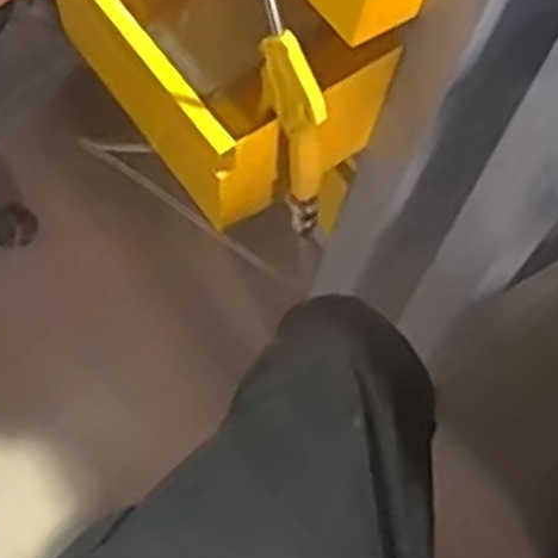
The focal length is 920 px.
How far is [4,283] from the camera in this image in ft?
4.268

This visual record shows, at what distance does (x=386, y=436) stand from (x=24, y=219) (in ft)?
2.347

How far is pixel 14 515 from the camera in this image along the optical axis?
1161mm

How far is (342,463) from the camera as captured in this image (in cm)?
64.7

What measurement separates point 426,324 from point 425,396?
173 mm

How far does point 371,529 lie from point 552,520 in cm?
78.8

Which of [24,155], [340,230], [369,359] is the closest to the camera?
[369,359]

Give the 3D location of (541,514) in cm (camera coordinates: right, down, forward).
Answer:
(35.6, 32.5, 134.7)

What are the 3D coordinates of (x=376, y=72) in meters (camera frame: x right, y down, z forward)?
(0.070, -0.154, 0.709)

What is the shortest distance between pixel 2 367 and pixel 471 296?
2.542ft

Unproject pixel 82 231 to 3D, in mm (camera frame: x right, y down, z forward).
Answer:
(-287, -69, 1328)

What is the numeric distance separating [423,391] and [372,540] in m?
0.140

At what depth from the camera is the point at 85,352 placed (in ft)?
4.481

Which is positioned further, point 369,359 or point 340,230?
point 340,230

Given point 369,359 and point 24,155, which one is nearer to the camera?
point 369,359

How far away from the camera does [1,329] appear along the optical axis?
51.89 inches

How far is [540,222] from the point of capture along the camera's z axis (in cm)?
72.3

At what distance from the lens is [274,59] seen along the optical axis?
0.632 meters

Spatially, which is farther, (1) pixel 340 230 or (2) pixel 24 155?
(2) pixel 24 155

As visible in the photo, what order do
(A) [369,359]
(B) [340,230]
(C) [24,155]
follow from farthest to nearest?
(C) [24,155], (B) [340,230], (A) [369,359]

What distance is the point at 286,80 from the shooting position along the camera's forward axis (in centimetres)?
63.6

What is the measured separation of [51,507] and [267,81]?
74.2 cm

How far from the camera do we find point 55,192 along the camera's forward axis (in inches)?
51.02
